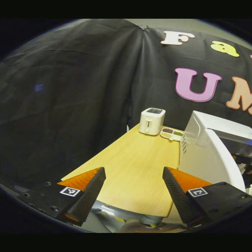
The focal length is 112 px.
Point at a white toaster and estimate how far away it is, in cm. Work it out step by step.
Location: (151, 121)
Opposite edges: (140, 118), (162, 123)
Size in the image = √((162 − 140)² + (123 − 118)²) = 23 px
True size ≈ 13.3 cm
Distance from the camera = focal length × true size / size in the image = 112 × 13.3 / 23 = 64.8 cm
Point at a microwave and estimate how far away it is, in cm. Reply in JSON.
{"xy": [227, 131], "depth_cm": 27.3}
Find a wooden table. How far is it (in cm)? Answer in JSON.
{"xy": [136, 165], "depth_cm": 40.1}
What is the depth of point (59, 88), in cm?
37.3
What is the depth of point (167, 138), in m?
0.641
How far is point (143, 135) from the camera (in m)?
0.638
